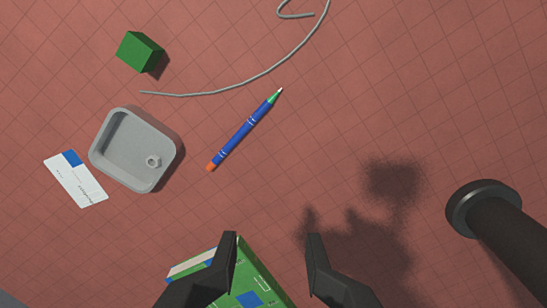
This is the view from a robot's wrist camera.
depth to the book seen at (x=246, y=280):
0.404 meters
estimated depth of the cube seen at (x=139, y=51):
0.274 meters
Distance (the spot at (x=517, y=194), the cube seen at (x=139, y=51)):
0.496 meters
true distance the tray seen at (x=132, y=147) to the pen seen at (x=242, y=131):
0.155 meters
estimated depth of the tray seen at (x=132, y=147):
0.347 meters
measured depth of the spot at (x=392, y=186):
0.359 meters
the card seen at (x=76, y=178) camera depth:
0.372 meters
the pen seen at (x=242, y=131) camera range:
0.325 meters
